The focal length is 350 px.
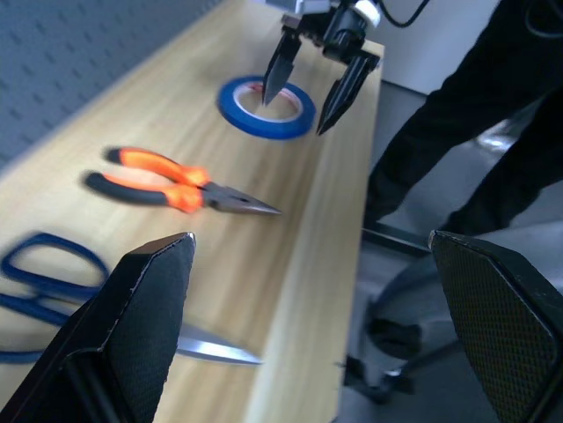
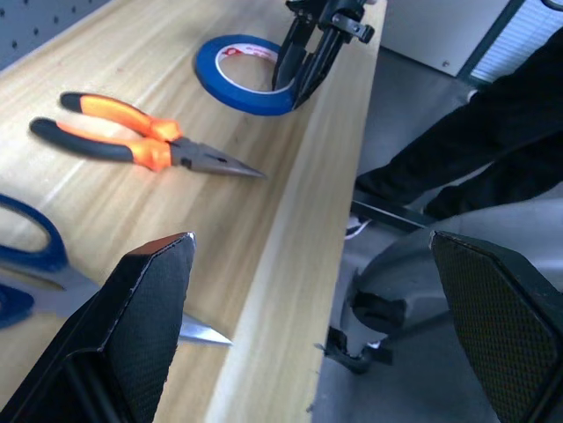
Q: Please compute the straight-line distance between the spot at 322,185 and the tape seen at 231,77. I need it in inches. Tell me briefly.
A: Approximately 5.5 in.
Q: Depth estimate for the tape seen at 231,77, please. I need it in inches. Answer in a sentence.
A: That's 12.8 in.
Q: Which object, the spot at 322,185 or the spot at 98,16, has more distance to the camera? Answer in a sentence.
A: The spot at 98,16 is further.
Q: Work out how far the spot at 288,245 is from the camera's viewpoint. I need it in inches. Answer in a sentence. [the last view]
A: It's roughly 9.4 in from the lens.
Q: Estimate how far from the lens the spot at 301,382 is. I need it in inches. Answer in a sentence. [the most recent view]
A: That's 7.5 in.
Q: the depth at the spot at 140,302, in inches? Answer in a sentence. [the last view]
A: It's 2.7 in away.
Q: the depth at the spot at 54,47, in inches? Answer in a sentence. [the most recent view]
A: It's 11.4 in away.
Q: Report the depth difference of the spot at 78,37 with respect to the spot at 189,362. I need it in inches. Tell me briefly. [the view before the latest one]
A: 3.3 in.
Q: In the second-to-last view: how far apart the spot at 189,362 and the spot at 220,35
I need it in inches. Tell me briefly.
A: 17.7 in
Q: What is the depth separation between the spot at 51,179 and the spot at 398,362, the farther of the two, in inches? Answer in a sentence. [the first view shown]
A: The spot at 398,362 is 12.8 in farther back.
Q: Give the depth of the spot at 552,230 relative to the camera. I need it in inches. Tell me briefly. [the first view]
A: Estimated at 13.8 in.
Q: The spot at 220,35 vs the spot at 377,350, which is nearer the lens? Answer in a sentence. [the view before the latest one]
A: I'd say the spot at 220,35.
